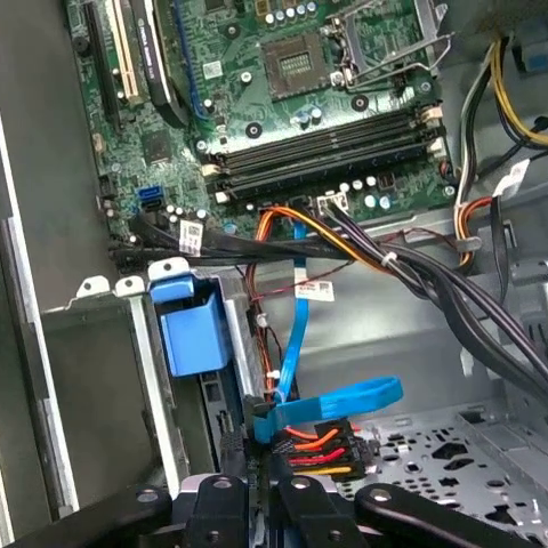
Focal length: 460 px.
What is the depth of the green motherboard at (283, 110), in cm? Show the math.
Actual size ~ 25.0 cm
Edges: (89, 123), (439, 100)
Apparent size = sqrt((439 - 89)**2 + (123 - 100)**2) = 351 px
Depth = focal length * actual size / apparent size = 460 * 25.0 / 351 = 32.8 cm
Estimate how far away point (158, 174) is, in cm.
33.4
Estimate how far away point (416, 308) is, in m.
0.323
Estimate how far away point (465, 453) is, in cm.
26.5
